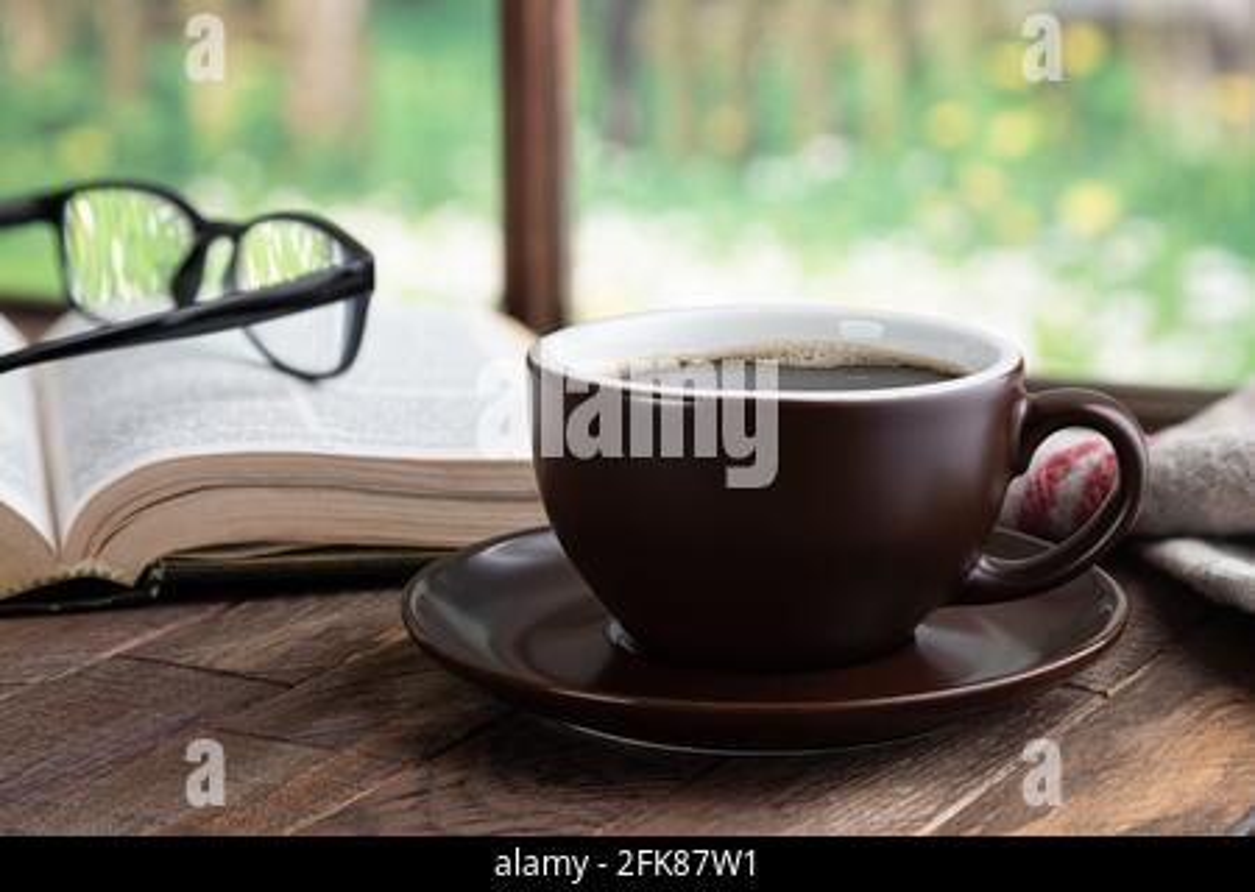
In this image, the depth of the brown saucer is roughly 0.647m.
The brown coffee cup has a depth from the camera of 0.654m.
Relative to the camera, the coffee cup handle sits at a depth of 0.688m.
Out of the spot at pixel (506, 505) and the spot at pixel (294, 762), the one further from the camera is the spot at pixel (506, 505).
Relative to the camera, the spot at pixel (581, 522) sits at a depth of 0.677m.
